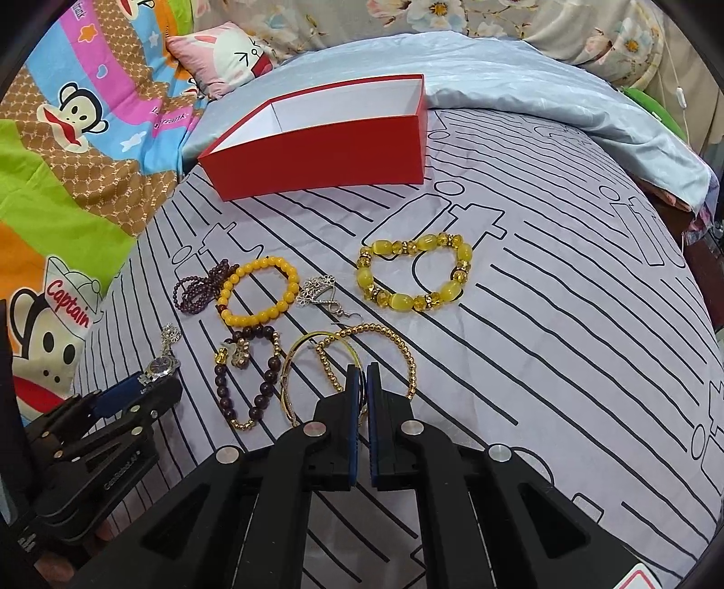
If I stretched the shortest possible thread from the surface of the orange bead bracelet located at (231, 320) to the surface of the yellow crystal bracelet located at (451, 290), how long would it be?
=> 4.1 centimetres
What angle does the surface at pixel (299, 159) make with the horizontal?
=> 90°
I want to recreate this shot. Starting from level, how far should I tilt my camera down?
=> 54°
